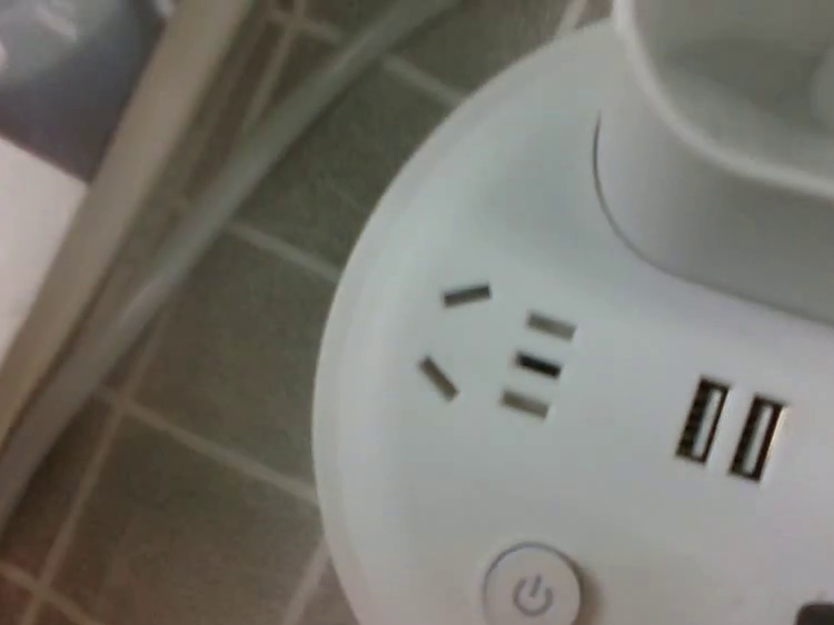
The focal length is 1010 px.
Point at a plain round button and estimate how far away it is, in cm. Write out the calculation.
Pixel: (533, 582)
Endpoints: (483, 594), (581, 594)
Span in the image = 581 - 483 = 98 px
Actual span ≈ 1.5 cm
Depth = focal length × actual span / span in the image = 1010 × 1.5 / 98 = 15.5 cm
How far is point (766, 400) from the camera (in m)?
0.16
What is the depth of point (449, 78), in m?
0.19
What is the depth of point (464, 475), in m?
0.16
